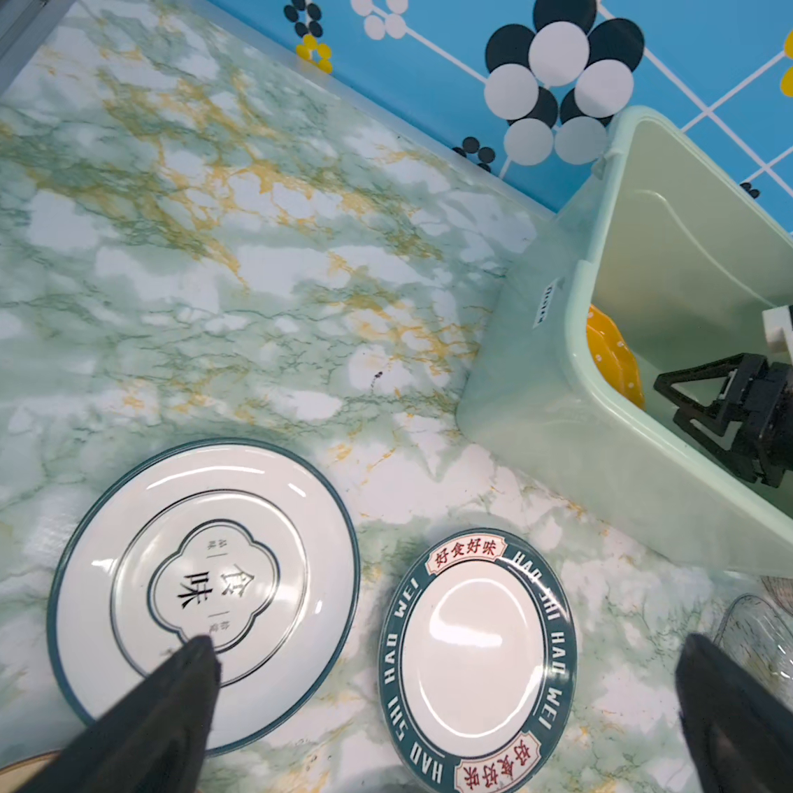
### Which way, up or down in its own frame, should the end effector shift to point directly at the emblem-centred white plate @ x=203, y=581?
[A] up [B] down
[B]

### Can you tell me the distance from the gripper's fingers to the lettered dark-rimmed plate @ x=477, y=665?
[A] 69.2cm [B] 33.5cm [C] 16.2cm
[B]

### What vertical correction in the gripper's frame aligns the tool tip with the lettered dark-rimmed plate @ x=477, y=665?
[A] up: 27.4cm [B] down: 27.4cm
[B]

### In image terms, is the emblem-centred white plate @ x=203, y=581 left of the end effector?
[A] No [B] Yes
[B]

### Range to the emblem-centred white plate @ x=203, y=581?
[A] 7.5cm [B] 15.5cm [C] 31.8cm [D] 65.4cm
[C]

